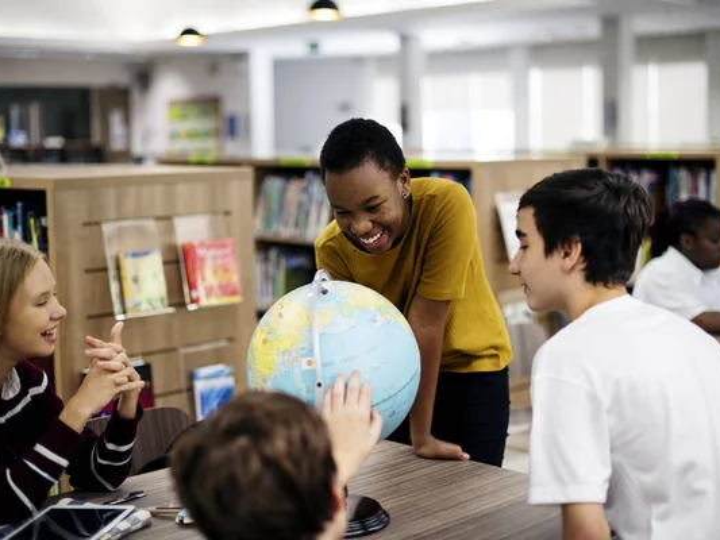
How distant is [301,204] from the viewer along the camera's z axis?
6775mm

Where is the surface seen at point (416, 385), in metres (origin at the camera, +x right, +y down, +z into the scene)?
(0.12, 0.25, 2.16)

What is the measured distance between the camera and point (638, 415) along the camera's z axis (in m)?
1.78

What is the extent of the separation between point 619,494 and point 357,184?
0.92m

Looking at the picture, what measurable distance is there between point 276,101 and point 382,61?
6.98 feet

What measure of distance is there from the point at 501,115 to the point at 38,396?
15825 millimetres

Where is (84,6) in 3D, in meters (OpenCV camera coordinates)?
(-3.55, -3.41, 12.96)

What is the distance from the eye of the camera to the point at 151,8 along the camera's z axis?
13437mm

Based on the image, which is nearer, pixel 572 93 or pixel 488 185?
pixel 488 185

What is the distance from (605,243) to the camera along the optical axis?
1.91 m

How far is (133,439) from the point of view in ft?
8.00

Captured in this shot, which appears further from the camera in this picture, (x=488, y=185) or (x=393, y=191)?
(x=488, y=185)

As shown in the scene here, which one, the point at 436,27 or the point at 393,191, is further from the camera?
the point at 436,27

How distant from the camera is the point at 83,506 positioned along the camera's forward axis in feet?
7.13

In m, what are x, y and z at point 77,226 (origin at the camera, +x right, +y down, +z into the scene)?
(-1.14, -0.18, 4.06)

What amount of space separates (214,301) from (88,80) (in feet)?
41.5

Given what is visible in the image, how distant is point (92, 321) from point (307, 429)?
9.94ft

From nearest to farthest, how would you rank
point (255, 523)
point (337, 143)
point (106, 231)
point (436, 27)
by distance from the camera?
point (255, 523)
point (337, 143)
point (106, 231)
point (436, 27)

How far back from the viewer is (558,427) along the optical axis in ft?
5.80

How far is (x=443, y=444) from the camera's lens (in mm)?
2531

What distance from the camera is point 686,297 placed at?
469cm

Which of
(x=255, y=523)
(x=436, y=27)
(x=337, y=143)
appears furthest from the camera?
(x=436, y=27)

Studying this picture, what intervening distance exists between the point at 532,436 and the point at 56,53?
14.2 metres
